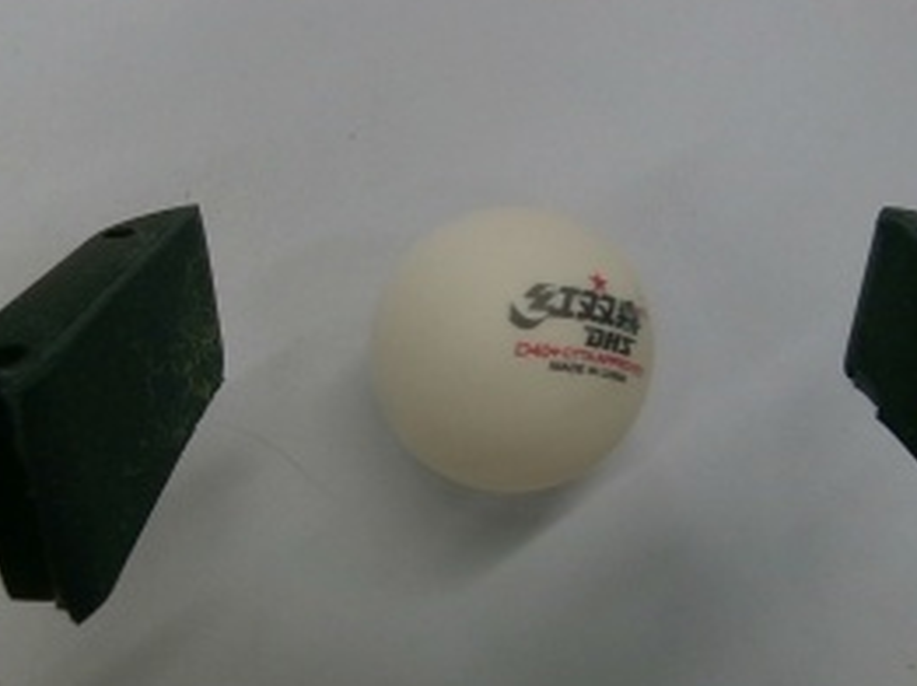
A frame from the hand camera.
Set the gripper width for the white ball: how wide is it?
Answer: Approx. 35 millimeters.
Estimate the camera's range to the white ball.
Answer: Approx. 87 millimeters.
